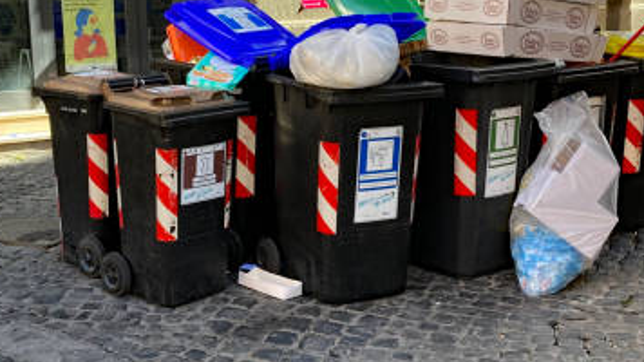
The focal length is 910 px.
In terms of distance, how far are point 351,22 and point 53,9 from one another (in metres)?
4.68

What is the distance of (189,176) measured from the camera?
443 cm

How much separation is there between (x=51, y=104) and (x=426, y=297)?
7.68 feet

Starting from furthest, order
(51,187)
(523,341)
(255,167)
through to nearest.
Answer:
(51,187) → (255,167) → (523,341)

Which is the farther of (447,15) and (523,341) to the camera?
(447,15)

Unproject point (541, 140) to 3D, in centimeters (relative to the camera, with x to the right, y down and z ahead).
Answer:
(123, -23, 522)

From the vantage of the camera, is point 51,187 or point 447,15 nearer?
point 447,15

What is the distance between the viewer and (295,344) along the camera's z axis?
416 cm

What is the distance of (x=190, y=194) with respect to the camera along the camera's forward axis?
447cm

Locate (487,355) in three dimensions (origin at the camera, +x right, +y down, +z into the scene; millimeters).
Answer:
(709, 752, 4051)

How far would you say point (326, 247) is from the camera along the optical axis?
181 inches

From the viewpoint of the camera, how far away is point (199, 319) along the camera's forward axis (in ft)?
14.6

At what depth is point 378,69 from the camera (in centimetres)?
426

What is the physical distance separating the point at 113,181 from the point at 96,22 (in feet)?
14.4

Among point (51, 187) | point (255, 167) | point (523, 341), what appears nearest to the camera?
point (523, 341)

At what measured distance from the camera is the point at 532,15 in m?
5.05

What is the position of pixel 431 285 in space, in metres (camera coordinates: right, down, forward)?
(0.58, 0.56, 4.98)

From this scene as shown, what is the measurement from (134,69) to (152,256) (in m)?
5.02

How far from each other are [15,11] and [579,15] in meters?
5.44

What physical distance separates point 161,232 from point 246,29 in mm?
1359

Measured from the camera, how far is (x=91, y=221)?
5004mm

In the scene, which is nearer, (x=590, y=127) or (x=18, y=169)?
(x=590, y=127)

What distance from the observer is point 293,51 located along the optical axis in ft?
14.5
